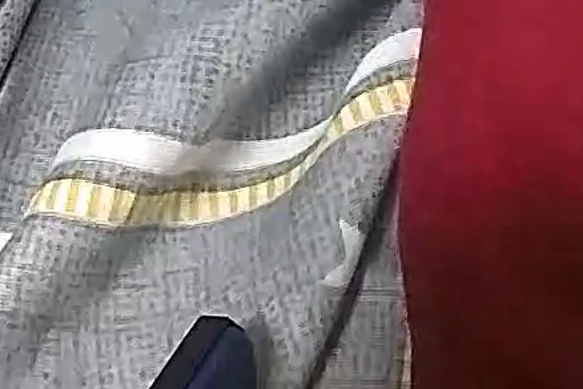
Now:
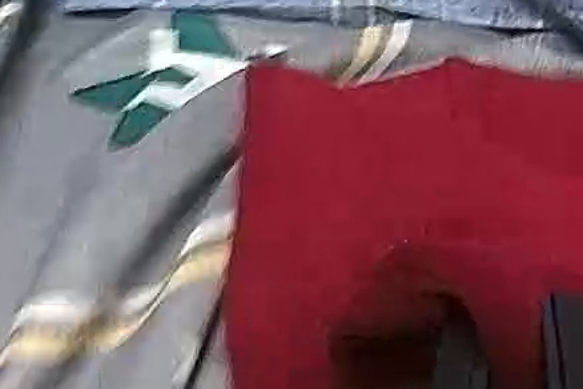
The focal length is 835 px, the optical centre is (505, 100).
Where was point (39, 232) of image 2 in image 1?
[134, 51]
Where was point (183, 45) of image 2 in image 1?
out of view
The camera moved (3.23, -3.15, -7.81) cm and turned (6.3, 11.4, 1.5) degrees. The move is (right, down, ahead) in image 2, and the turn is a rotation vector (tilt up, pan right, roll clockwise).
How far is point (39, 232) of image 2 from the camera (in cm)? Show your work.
Same point in image 1: (134, 51)
Lens distortion: too large to triangulate
Estimated depth ~ 22.7 cm
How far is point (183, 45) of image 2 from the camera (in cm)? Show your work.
Same point in image 1: out of view, so can't triangulate
Estimated depth ~ 30.2 cm
